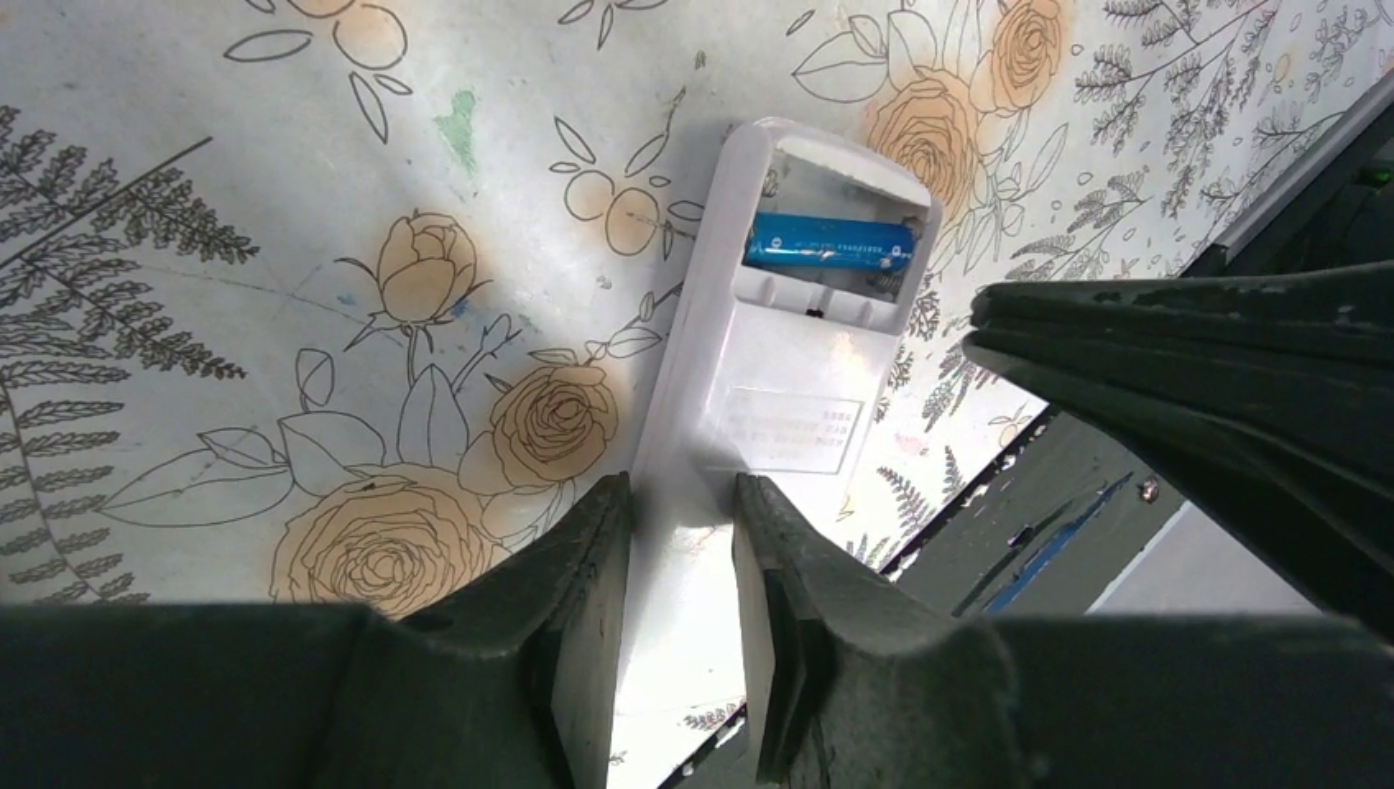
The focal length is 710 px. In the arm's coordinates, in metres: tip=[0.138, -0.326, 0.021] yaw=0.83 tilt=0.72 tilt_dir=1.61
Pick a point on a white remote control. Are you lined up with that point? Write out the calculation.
White remote control: pixel (775, 411)
Going straight down, the gripper lands at: (690, 490)
Offset right in the picture ≈ 0.018 m
Offset up in the picture ≈ 0.015 m
Picture right, in the arm's axes = (cos(yaw), sin(yaw)) = (cos(0.83), sin(0.83)) = (0.675, 0.738)
Picture up, in the arm's axes = (-sin(yaw), cos(yaw)) = (-0.738, 0.675)
Move = offset right * picture right + offset up * picture up = 0.018 * (0.675, 0.738) + 0.015 * (-0.738, 0.675) = (0.001, 0.023) m
Target = tip + move = (0.138, -0.326) + (0.001, 0.023) = (0.139, -0.303) m
Length of the move = sqrt(0.001^2 + 0.023^2) = 0.023 m
Lined up (within 0.02 m)? 0.023 >= 0.02, so no
